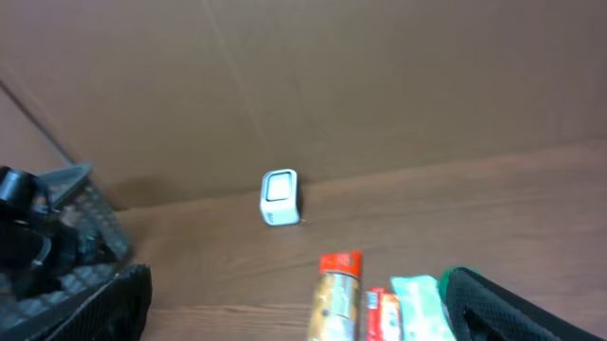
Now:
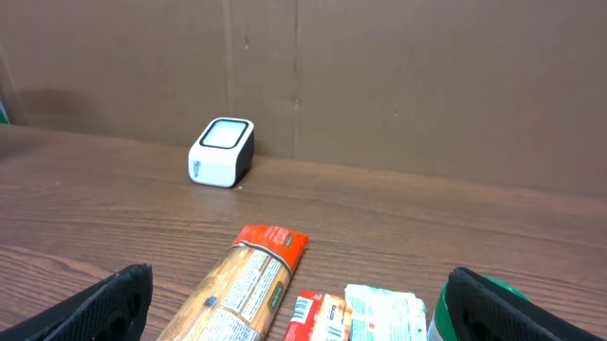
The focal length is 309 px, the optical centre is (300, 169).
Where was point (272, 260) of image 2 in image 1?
[346, 278]
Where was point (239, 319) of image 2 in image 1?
[343, 318]
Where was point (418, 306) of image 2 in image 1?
[435, 284]
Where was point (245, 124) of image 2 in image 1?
[289, 173]
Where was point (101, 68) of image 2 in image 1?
[168, 158]
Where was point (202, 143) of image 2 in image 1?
[267, 199]
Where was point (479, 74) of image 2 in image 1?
[445, 90]
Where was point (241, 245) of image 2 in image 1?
[326, 274]
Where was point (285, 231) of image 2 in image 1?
[347, 255]
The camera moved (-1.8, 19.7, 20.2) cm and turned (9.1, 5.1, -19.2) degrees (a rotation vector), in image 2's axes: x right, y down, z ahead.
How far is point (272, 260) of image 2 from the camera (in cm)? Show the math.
Same point in image 1: (346, 278)
Lens distortion: small
With the camera's turn undone = (346, 278) rotated by (-9.1, -5.1, 19.2) degrees = (271, 341)
Parallax in y = 341 - 260 = 81 px
Pixels from centre = 341 - 169 = 172 px
Depth = (focal length * move down - pixels from centre * move ahead) / parallax = (309 * 19.7 - 172 * 20.2) / 81 = (6087.3 - 3474.4) / 81 = 2612.9 / 81 = 32.3 cm
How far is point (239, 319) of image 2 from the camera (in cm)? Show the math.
Same point in image 1: (343, 318)
Lens distortion: small
With the camera's turn undone = (343, 318) rotated by (-9.1, -5.1, 19.2) degrees = (254, 385)
Parallax in y = 385 - 319 = 66 px
Pixels from centre = 385 - 169 = 216 px
Depth = (focal length * move down - pixels from centre * move ahead) / parallax = (309 * 19.7 - 216 * 20.2) / 66 = (6087.3 - 4363.2) / 66 = 1724.1 / 66 = 26.1 cm
